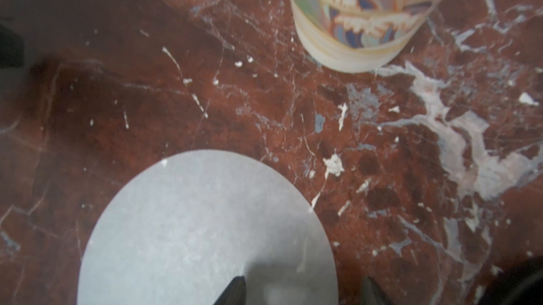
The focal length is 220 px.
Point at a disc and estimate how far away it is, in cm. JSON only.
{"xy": [209, 218], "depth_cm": 10.4}
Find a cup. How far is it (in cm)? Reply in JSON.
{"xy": [361, 7], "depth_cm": 6.9}
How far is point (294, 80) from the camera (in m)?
0.11
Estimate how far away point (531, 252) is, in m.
0.10
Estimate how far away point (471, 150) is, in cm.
10.2
